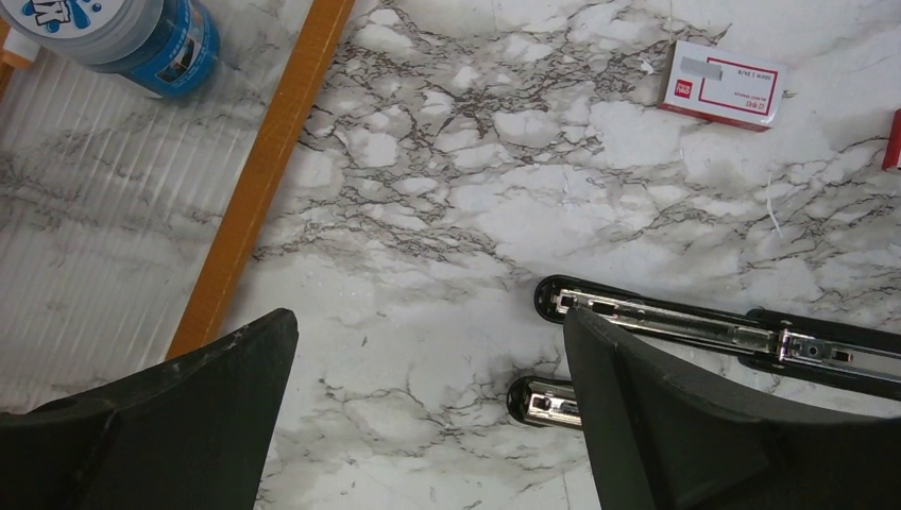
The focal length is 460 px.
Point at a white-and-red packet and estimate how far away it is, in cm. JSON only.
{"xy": [724, 85], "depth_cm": 27.1}
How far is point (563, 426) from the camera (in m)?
0.257
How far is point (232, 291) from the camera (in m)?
0.263
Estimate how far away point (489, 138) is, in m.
0.281
